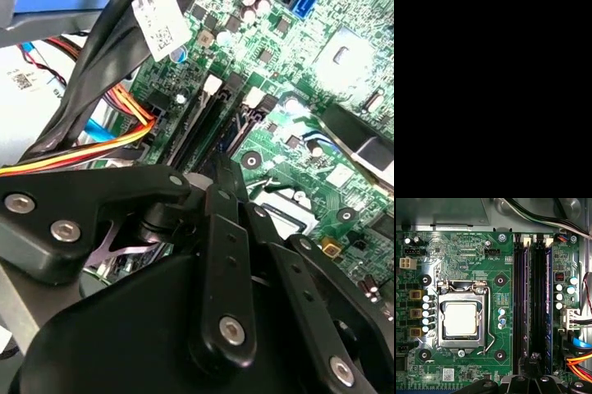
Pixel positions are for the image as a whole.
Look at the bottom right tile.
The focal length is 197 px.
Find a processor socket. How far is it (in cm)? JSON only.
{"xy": [460, 319], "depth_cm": 19.2}
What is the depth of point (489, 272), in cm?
19.9
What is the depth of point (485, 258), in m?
0.199
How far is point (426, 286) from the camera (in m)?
0.197
